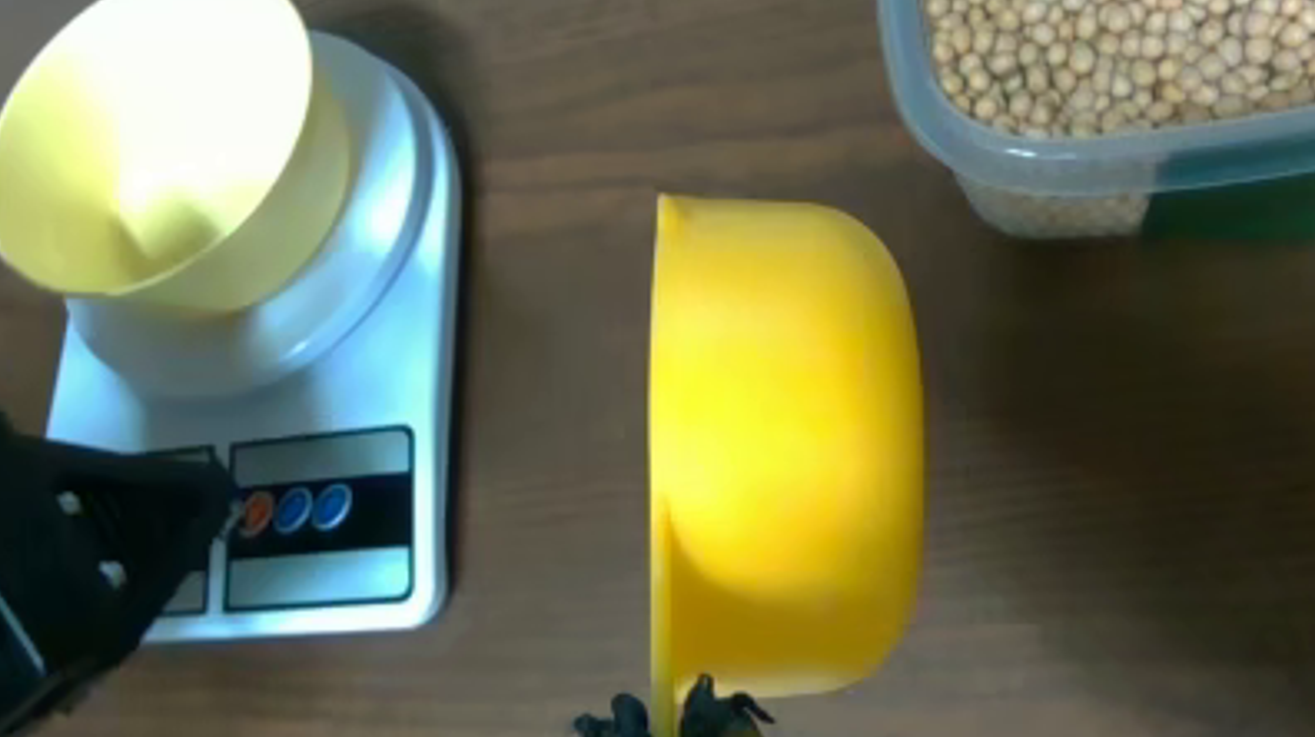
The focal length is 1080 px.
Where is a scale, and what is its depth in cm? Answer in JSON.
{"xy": [293, 390], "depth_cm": 35.4}
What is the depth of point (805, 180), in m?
0.356
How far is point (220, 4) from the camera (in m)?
0.343
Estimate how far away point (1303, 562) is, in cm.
27.7
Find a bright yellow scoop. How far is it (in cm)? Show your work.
Location: (788, 386)
Opposite edges: (652, 474), (921, 474)
Span in the image = 921 - 652 = 269 px
Real span ≈ 2.7 cm
Depth = focal length · real span / span in the image = 1080 · 2.7 / 269 = 10.8 cm
